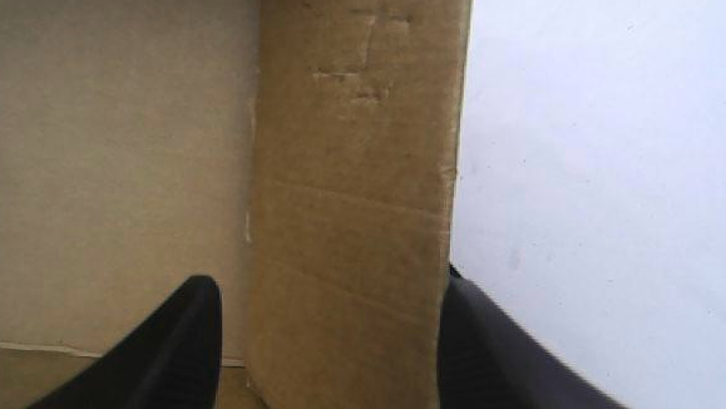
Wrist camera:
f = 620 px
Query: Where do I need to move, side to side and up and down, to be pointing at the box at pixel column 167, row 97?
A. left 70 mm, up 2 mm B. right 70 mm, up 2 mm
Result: A
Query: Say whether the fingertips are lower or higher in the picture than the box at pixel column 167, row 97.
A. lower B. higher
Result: A
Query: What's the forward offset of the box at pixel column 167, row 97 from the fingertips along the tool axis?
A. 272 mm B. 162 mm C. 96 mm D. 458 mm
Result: B
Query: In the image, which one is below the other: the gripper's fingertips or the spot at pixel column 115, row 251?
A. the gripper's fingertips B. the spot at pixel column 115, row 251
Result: A
